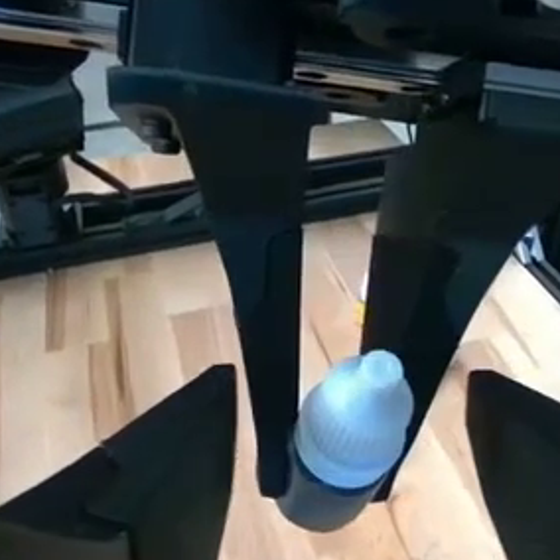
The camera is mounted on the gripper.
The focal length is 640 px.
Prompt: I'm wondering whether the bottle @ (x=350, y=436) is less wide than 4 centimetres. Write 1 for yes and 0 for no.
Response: 1

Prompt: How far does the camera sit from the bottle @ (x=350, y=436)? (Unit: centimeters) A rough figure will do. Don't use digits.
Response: Ten centimetres.

